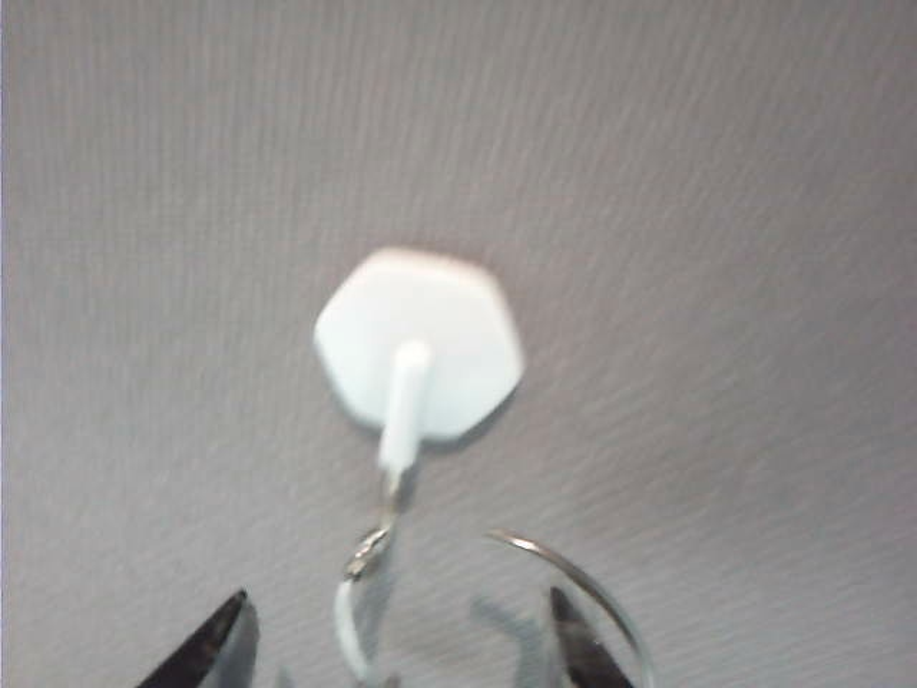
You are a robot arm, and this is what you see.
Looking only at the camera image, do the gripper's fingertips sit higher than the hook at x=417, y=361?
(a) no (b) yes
a

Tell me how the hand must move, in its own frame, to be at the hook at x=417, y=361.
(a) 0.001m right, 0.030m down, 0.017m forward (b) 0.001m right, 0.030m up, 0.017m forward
b

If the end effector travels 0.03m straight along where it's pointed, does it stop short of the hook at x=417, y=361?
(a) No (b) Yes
a

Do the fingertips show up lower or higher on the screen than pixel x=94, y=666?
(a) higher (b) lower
a

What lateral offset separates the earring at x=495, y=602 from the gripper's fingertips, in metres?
0.014m right

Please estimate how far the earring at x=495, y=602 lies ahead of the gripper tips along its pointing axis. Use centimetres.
1.4cm

